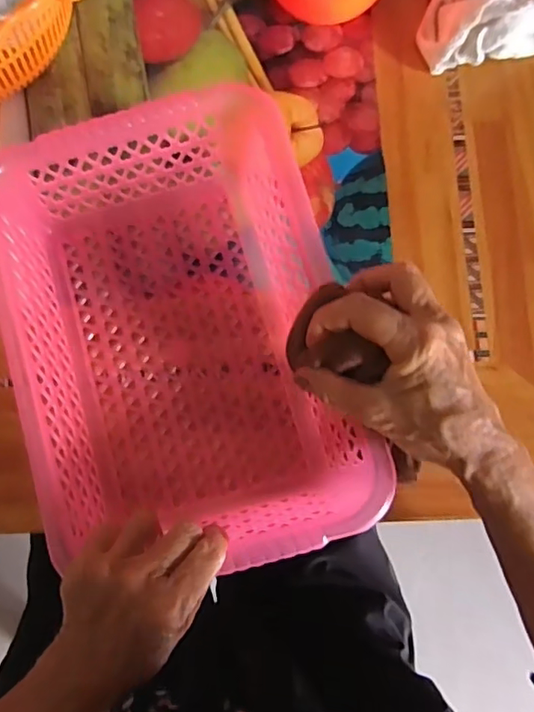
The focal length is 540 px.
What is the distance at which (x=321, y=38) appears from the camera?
484 mm

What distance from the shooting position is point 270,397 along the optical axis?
41.1cm

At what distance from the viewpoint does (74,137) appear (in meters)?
0.371

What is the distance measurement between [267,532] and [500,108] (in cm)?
38.2

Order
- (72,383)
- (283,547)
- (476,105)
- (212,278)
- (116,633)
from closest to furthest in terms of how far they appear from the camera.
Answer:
1. (116,633)
2. (283,547)
3. (72,383)
4. (212,278)
5. (476,105)

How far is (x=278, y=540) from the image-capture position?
0.327 metres

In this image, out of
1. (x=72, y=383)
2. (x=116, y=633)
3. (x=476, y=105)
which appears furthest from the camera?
(x=476, y=105)

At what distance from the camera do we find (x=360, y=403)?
315 millimetres

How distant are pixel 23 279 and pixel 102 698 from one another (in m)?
0.275

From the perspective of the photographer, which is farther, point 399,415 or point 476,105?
point 476,105

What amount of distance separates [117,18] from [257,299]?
0.283m

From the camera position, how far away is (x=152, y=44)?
18.78 inches

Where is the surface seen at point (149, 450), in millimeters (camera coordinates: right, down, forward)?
(-92, 73, 395)

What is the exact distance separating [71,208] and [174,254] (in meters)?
0.090

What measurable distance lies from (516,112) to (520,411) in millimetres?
237

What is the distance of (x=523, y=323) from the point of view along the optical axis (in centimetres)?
44.0

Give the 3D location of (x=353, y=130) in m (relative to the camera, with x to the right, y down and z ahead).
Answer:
(0.063, -0.178, 0.467)

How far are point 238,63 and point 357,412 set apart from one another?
0.326m

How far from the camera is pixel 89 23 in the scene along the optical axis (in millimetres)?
479

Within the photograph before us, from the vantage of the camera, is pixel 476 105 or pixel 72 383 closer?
pixel 72 383

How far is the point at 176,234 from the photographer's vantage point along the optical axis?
0.435 metres

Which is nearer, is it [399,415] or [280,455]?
[399,415]

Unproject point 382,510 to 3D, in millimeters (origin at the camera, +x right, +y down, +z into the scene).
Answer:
(66, 96, 334)
